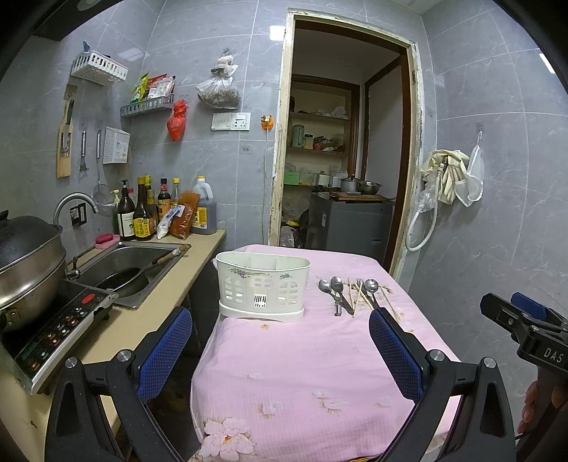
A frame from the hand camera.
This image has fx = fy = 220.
Not the length, the width: how wide is the white plastic holder at (265, 286) in centimeters?
Answer: approximately 17 cm
Which is closest to the camera between the white plastic holder at (265, 286) and the doorway at (351, 150)?
Answer: the white plastic holder
